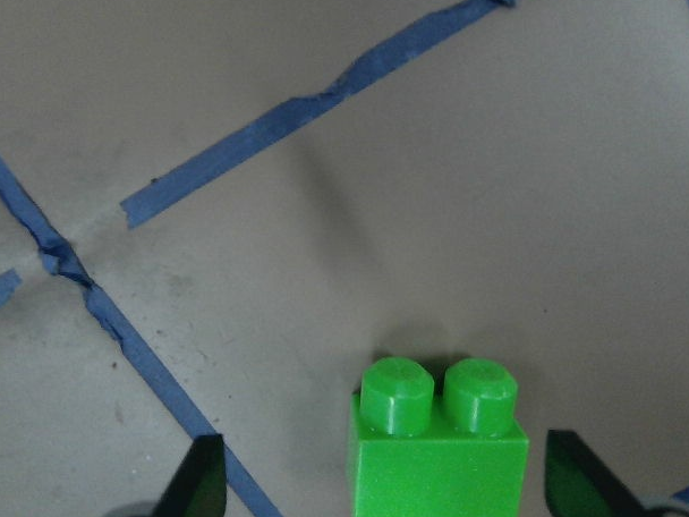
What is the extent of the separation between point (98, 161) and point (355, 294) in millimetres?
103

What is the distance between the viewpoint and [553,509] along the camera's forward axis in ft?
0.46

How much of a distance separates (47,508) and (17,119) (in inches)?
6.29

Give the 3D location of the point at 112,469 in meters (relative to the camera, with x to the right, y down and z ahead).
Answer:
(-0.096, 0.088, 0.218)

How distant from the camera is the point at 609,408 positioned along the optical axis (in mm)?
227

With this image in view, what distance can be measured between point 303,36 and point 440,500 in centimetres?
16.9

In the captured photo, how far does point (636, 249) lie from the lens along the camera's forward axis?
0.21 m

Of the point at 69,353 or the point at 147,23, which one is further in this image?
the point at 69,353

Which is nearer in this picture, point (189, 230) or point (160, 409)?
point (189, 230)

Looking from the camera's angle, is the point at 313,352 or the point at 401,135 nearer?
the point at 401,135

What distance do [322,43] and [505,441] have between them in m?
0.15

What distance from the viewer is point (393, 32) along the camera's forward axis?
17.6cm

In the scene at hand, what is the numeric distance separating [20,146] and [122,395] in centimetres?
9.9

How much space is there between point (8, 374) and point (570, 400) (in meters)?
0.23

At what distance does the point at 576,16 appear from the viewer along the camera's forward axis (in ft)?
0.58

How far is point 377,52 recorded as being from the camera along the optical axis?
0.581ft

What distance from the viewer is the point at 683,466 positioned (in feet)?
0.79

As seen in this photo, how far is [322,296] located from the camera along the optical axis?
0.663 ft

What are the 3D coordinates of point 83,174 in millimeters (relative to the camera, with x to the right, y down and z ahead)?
(-90, -29, 182)

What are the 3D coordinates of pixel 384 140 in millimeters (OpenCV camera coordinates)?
(14, -42, 186)

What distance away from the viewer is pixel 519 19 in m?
0.18
